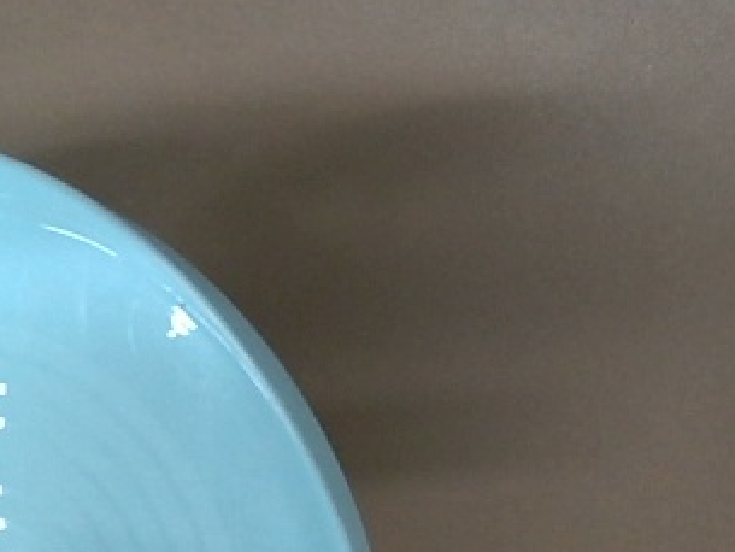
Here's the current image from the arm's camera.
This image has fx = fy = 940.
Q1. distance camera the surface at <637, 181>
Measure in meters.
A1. Approximately 0.277 m

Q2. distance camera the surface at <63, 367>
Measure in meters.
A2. Approximately 0.178 m

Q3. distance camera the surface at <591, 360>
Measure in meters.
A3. Approximately 0.291 m

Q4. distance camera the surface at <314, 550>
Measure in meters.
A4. Approximately 0.165 m

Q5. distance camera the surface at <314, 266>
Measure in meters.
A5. Approximately 0.293 m

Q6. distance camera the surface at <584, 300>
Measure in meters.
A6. Approximately 0.287 m

